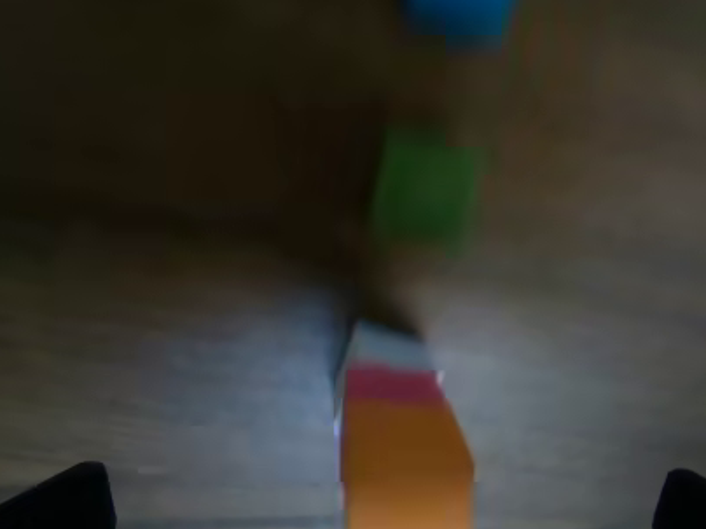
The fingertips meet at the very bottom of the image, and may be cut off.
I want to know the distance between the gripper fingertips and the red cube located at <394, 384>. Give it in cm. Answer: 5.1 cm
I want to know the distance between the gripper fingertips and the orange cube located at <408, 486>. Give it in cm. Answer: 1.3 cm
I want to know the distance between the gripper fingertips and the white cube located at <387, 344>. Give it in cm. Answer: 7.9 cm
